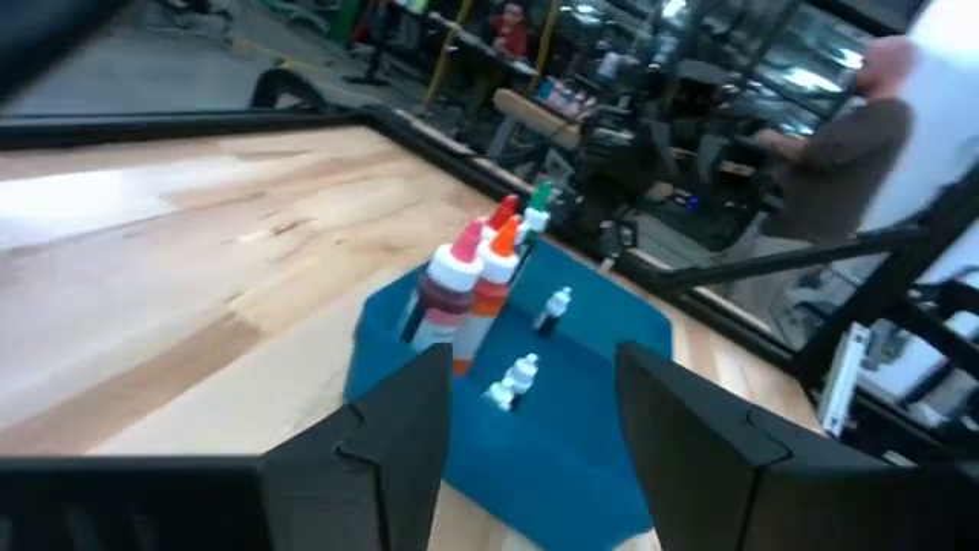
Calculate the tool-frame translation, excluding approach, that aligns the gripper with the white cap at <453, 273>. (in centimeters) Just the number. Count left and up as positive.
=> +3.2, -3.3
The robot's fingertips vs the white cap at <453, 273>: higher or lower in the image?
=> lower
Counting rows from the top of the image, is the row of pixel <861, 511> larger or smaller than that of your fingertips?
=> larger
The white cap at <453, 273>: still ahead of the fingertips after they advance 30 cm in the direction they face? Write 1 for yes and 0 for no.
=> 0
